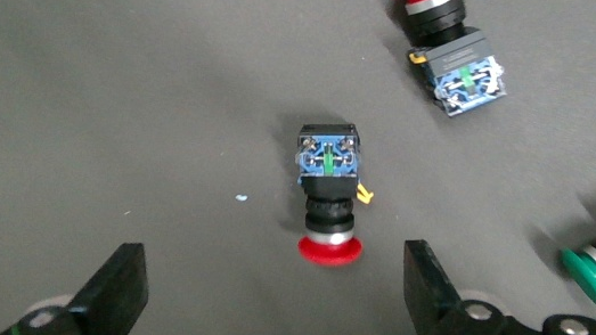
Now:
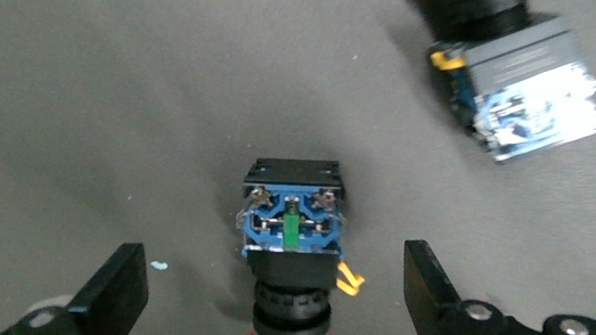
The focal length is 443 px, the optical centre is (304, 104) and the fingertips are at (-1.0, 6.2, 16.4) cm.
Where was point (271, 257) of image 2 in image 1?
[317, 180]
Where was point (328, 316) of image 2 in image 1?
[352, 217]
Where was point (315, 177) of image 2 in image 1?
[341, 131]
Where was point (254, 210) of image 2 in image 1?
[306, 152]
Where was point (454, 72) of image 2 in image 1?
[422, 65]
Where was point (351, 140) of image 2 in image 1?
[362, 110]
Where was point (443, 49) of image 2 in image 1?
[414, 51]
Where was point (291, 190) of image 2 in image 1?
[327, 139]
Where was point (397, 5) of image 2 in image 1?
[387, 25]
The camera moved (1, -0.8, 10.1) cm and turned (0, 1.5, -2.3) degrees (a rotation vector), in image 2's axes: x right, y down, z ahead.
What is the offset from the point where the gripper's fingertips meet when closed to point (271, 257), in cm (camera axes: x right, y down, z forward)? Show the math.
Same point in image 1: (317, 180)
Lens distortion: small
With the camera's turn undone = (317, 180) rotated by (0, -1.5, 2.3) degrees = (302, 180)
Shift in y = 180 − 257 = -77 px
Pixels from centre = 180 − 104 = 76 px
Depth = (focal length × move down − pixels from centre × move ahead) ÷ shift = (443 × (-0.8) − 76 × 10.1) ÷ (-77) = (-354.4 − 767.6) ÷ (-77) = -1122 ÷ (-77) = 14.6 cm
Right of the camera = (x − centre x) × depth ÷ focal length = (271 − 304) × 14.6 ÷ 443 = -1.1 cm
Down from the camera = (y − centre y) × depth ÷ focal length = (257 − 104) × 14.6 ÷ 443 = 5.0 cm
Offset = (right, down, depth) − fingertips = (-1.1, 5.0, 14.6) − (-1.0, 6.2, 16.4) = (-0.1, -1.2, -1.8) cm
Between the fingers? maybe
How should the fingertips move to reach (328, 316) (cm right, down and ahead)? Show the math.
Same point in image 1: (352, 217)
Lens distortion: small
With the camera's turn undone = (352, 217) rotated by (0, -1.5, 2.3) degrees = (336, 218)
Shift in y = 218 − 316 = -98 px
Pixels from centre = 218 − 104 = 114 px
Depth = (focal length × move down − pixels from centre × move ahead) ÷ shift = (443 × (-0.8) − 114 × 10.1) ÷ (-98) = (-354.4 − 1151.4) ÷ (-98) = -1505.8 ÷ (-98) = 15.4 cm
Right of the camera = (x − centre x) × depth ÷ focal length = (328 − 304) × 15.4 ÷ 443 = 0.8 cm
Down from the camera = (y − centre y) × depth ÷ focal length = (316 − 104) × 15.4 ÷ 443 = 7.4 cm
Offset = (right, down, depth) − fingertips = (0.8, 7.4, 15.4) − (-1.0, 6.2, 16.4) = (1.8, 1.2, -1.0) cm
Between the fingers? maybe
